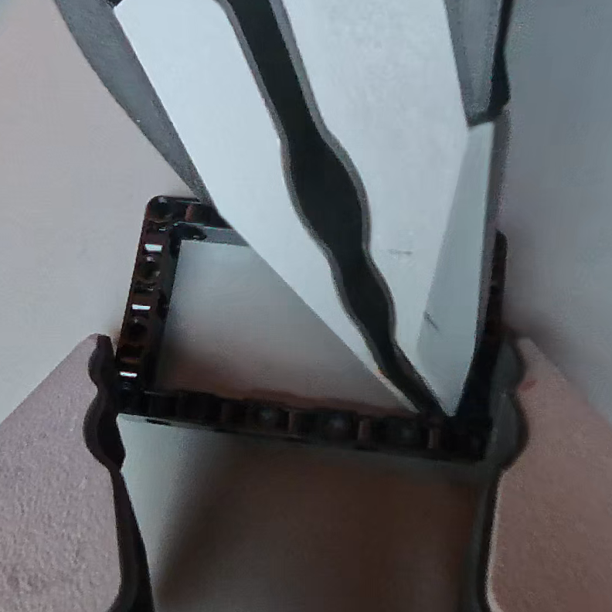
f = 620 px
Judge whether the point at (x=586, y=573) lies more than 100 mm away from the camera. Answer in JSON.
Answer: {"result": false}
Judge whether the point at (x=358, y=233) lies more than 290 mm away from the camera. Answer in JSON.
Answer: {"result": false}
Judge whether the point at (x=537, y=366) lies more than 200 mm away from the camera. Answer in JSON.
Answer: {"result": false}
